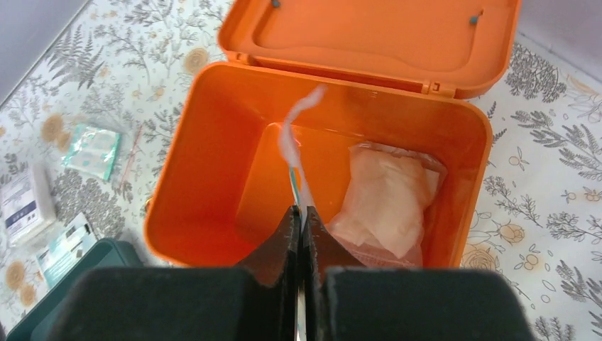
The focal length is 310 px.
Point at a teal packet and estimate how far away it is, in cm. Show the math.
Location: (91, 156)
Edge pixels: (84, 172), (100, 128)
Span in the image = √((100 - 84)² + (172 - 128)²) = 47 px
True span ≈ 6.5 cm
Distance = focal length × true span / span in the image = 310 × 6.5 / 47 = 42.9 cm
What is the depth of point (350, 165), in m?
0.306
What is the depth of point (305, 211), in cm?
13.4
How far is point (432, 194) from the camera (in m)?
0.282
